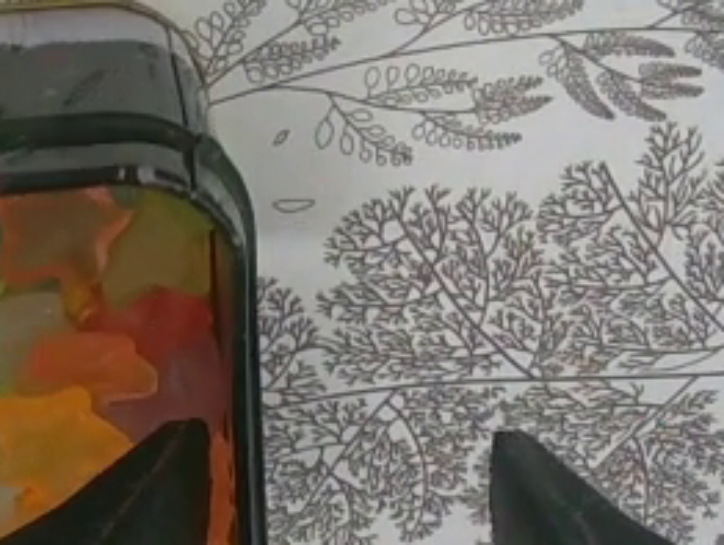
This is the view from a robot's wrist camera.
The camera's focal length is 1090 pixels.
Q1. Pick the nearer of point column 435, row 504 and point column 106, row 352.
A1. point column 106, row 352

Q2. I want to know how far point column 653, row 228 is from the camera. (in centimeters)
A2. around 19.4 cm

Q3. Let me know the depth of point column 545, row 513. (in centimeters)
A3. around 10.9 cm

Q4. Compute the depth of point column 484, row 76 in camera coordinates. (in centimeters)
A4. around 17.2 cm

Q5. Depth of point column 415, row 261 from the viewer (centimeters)?
A5. around 18.7 cm

Q6. Tell me how far it is between point column 106, row 352 and point column 545, row 513. (in centimeters)
A6. around 7.6 cm

